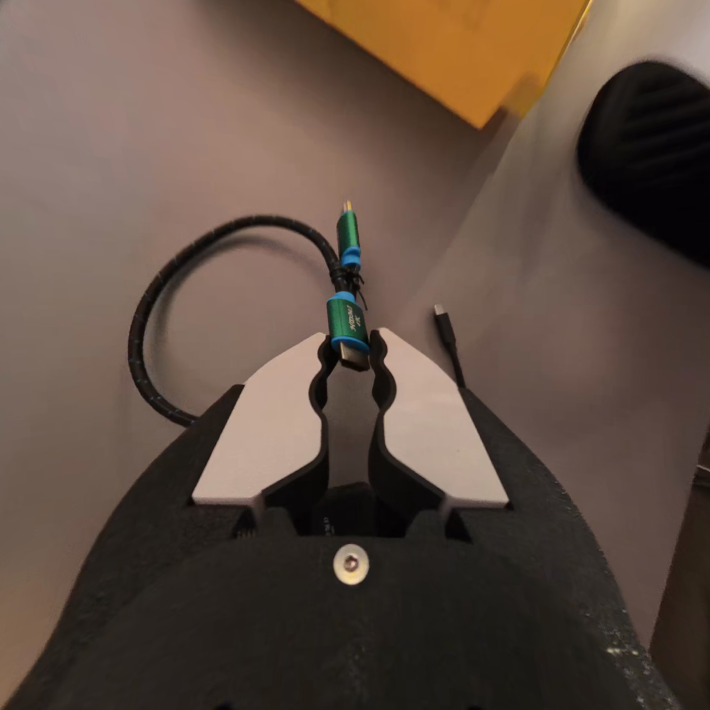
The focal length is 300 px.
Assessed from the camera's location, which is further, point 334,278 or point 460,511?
point 334,278

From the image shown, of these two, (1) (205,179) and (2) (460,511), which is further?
(1) (205,179)

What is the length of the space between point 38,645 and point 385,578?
0.255 m

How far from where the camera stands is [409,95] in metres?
0.222

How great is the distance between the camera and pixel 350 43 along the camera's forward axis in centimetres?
21.8

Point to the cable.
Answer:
(145, 303)

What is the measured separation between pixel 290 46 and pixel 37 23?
158 millimetres

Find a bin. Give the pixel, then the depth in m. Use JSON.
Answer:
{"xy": [442, 50], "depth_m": 0.189}

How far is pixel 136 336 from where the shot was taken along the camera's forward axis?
0.177 m

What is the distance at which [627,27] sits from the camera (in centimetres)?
25.4

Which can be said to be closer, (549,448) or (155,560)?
(155,560)

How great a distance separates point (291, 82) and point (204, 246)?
13.4 centimetres

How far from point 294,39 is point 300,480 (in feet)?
0.962

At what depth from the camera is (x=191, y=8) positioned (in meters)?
0.203

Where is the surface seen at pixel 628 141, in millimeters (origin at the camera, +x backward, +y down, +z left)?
(-224, -161, -205)

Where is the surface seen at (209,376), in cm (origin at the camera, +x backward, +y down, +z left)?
(-19.2, 1.4, 9.3)

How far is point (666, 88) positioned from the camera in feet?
0.757

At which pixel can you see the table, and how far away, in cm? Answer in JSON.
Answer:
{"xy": [115, 134], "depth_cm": 19.2}

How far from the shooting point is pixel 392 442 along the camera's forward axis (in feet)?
0.249

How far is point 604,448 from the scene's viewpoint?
227 mm
